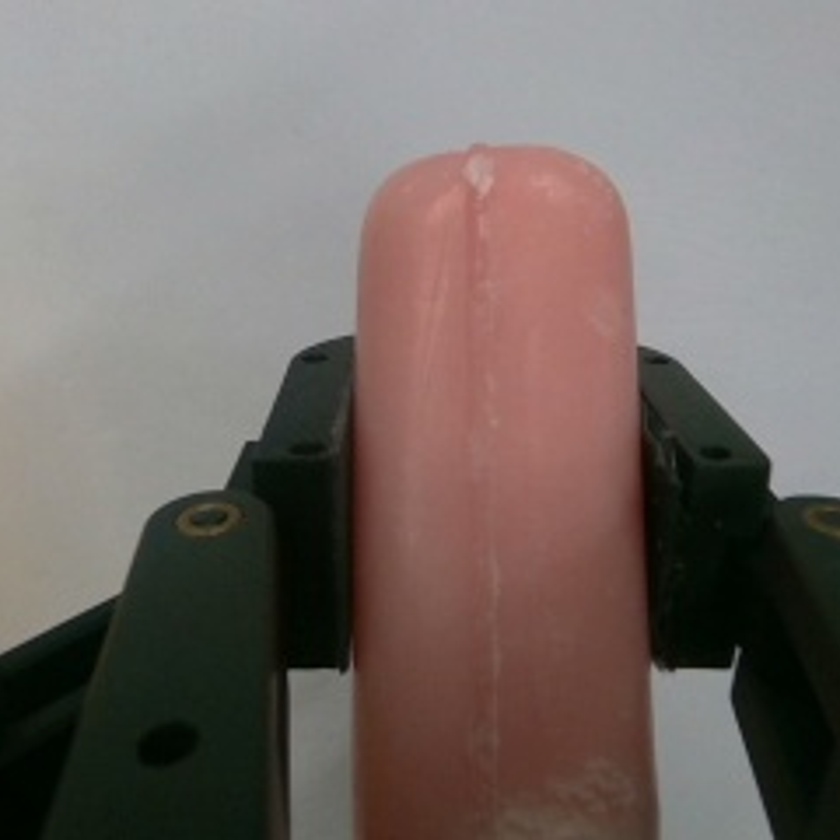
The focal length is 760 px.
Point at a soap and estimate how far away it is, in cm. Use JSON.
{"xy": [498, 579], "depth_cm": 7.4}
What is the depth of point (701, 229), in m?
0.199
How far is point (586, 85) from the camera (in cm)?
20.9
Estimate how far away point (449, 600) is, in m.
0.075
